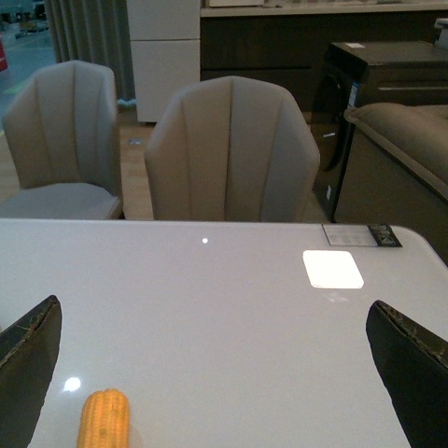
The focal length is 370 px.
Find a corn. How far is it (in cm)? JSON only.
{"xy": [105, 415], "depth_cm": 37.5}
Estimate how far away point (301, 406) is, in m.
0.45
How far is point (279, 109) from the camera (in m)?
0.99
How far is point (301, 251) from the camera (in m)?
0.72
